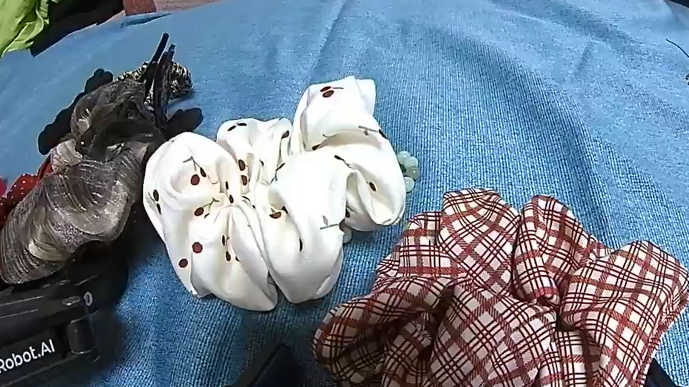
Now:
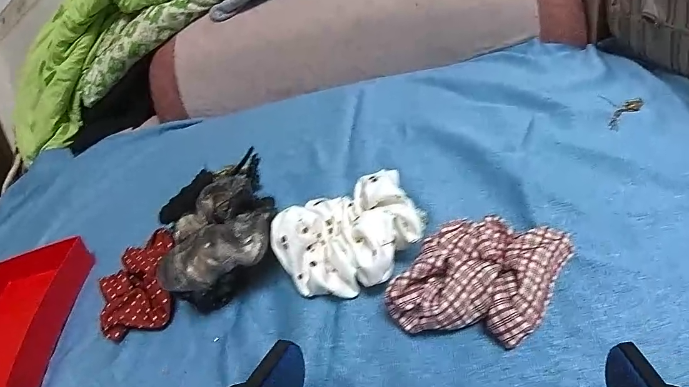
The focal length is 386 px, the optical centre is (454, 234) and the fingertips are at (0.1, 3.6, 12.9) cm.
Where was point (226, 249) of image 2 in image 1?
[68, 211]
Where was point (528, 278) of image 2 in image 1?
[610, 358]
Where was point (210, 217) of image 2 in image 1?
[78, 147]
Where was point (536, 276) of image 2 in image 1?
[629, 357]
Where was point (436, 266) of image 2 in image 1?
[424, 303]
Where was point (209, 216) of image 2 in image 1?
[78, 144]
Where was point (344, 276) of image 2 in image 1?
[252, 273]
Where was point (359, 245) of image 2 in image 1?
[277, 225]
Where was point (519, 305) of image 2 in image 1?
out of view
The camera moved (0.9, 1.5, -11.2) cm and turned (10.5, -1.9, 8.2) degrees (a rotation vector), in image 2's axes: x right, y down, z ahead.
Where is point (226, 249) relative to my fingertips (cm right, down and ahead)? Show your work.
Match in image 1: (68, 211)
Lens distortion: too large to triangulate
Depth by eye ≈ 19.4 cm
Right of the camera ≈ -13.2 cm
Down from the camera ≈ 0.9 cm
Offset = (right, down, depth) - fingertips = (-13.2, 0.9, 19.4) - (0.1, 3.6, 12.9) = (-13.3, -2.7, 6.5) cm
Between the fingers? no
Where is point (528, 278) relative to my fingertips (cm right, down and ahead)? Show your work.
Match in image 1: (610, 358)
Lens distortion: significant, but it mostly cancels in the depth
With the camera's turn undone = (610, 358) rotated by (-10.5, 1.9, -8.2) degrees = (661, 417)
Shift in y = 417 - 278 = 139 px
Pixels from centre = 417 - 234 = 183 px
Depth = (focal length × move down - pixels from centre × move ahead) / shift = (386 × 1.5 - 183 × (-11.2)) / 139 = (579 - (-2049.6)) / 139 = 2628.6 / 139 = 18.9 cm
Right of the camera = (x - centre x) × depth / focal length = (528 - 454) × 18.9 / 386 = 3.6 cm
Down from the camera = (y - centre y) × depth / focal length = (278 - 234) × 18.9 / 386 = 2.2 cm
Offset = (right, down, depth) - fingertips = (3.6, 2.2, 18.9) - (0.1, 3.6, 12.9) = (3.5, -1.4, 6.0) cm
Between the fingers? no
